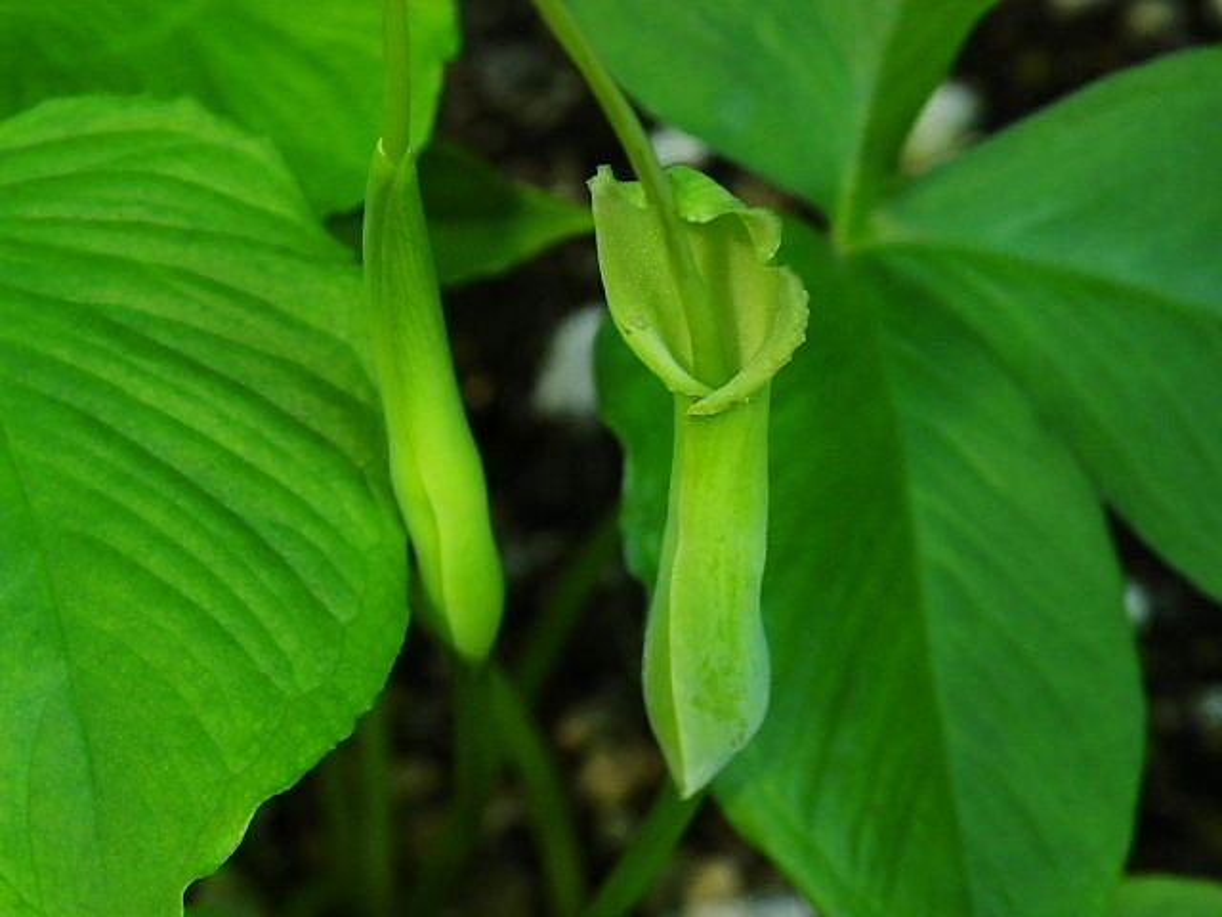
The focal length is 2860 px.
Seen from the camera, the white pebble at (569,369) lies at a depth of five hundred sixty-four millimetres.
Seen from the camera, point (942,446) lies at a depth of three hundred ninety-nine millimetres.
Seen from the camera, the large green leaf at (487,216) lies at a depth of four hundred sixteen millimetres.
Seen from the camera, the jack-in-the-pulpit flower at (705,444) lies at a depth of three hundred seventeen millimetres.
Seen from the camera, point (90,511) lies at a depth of three hundred forty-one millimetres.
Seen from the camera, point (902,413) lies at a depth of three hundred ninety-nine millimetres.
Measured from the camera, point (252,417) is three hundred forty-seven millimetres away.
